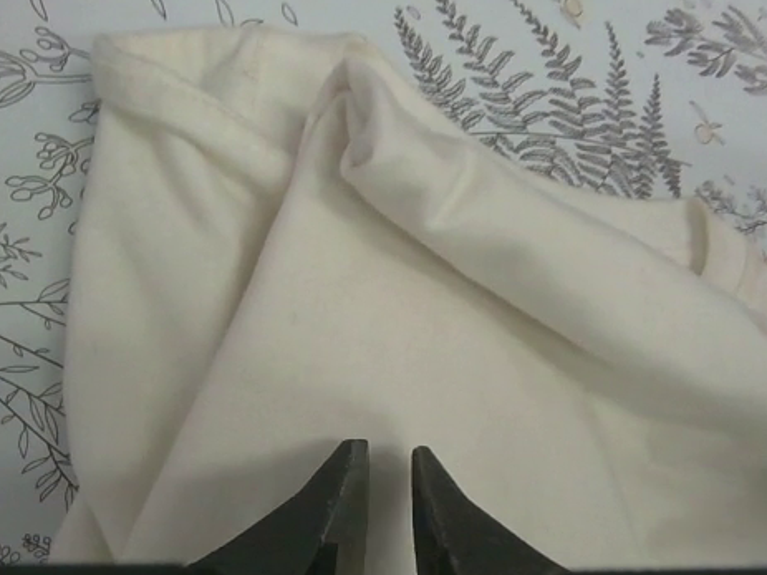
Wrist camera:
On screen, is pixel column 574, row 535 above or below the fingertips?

below

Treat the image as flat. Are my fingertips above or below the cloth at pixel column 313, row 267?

below

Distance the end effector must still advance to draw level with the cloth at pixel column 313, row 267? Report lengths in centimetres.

approx. 4.2 centimetres

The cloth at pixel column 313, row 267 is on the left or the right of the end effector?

left

